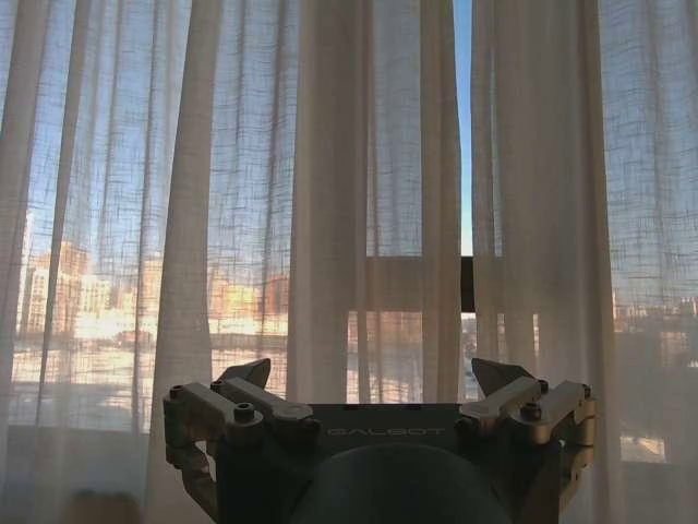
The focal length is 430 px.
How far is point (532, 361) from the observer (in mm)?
628

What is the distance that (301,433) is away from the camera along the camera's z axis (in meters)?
0.110
